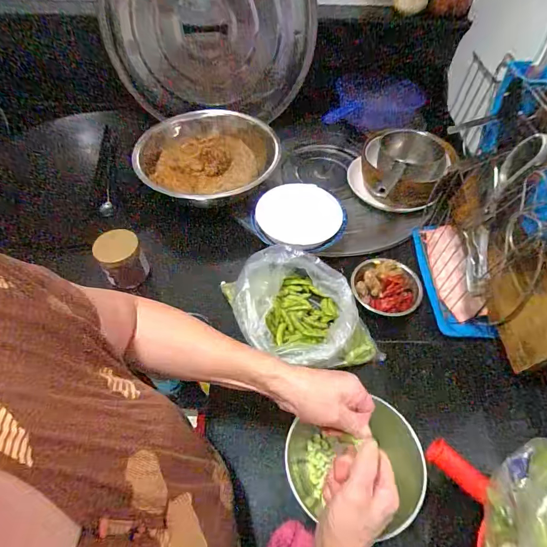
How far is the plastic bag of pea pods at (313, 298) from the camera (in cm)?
63.0
